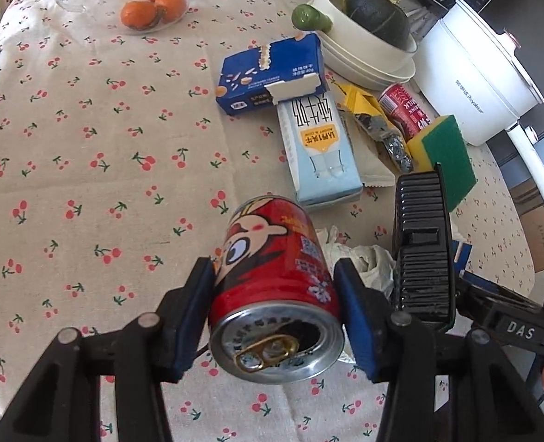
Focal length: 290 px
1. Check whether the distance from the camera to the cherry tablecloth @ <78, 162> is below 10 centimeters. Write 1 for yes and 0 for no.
0
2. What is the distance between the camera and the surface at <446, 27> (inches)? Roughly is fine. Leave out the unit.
12
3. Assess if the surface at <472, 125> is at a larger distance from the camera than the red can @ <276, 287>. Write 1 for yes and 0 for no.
1
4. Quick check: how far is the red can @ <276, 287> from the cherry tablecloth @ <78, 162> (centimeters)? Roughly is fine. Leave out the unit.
18
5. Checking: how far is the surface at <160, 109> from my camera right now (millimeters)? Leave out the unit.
213
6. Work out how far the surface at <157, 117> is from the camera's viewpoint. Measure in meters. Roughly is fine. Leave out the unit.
0.21
